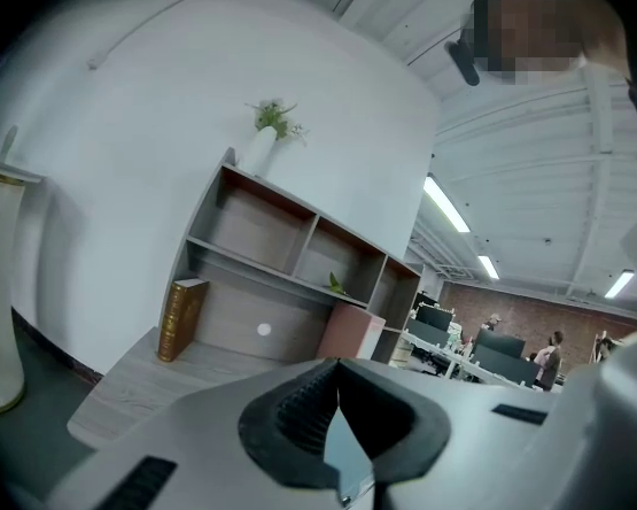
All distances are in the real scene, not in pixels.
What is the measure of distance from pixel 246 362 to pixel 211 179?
1.887ft

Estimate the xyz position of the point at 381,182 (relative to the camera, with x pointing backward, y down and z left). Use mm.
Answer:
(-780, -361, -300)

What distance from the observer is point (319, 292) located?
65.7cm

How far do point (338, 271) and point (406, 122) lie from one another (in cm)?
101.3

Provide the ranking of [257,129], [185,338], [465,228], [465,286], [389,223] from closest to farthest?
[185,338] → [257,129] → [389,223] → [465,228] → [465,286]

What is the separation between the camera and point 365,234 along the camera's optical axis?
75.1 centimetres

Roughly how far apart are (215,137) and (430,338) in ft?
9.862

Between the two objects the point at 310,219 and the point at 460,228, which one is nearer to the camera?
the point at 310,219

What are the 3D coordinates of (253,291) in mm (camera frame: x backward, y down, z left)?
(-579, 123, 230)

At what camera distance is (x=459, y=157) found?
1496mm

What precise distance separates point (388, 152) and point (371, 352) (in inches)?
36.34

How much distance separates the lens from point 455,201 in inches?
84.59

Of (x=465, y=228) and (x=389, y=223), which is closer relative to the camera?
(x=389, y=223)

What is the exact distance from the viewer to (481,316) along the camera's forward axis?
322.5cm

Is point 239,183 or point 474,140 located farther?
point 474,140

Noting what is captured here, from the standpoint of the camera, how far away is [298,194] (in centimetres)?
63.8

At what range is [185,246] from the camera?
1.303ft

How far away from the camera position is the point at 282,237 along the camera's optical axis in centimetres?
61.6

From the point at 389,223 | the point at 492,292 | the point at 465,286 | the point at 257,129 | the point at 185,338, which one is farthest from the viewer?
the point at 465,286

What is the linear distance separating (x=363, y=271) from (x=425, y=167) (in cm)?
81.4

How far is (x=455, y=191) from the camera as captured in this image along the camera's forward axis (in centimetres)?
197.5

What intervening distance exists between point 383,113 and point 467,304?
5.244m

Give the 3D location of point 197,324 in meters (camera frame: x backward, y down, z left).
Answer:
(-0.505, 0.228, 0.418)
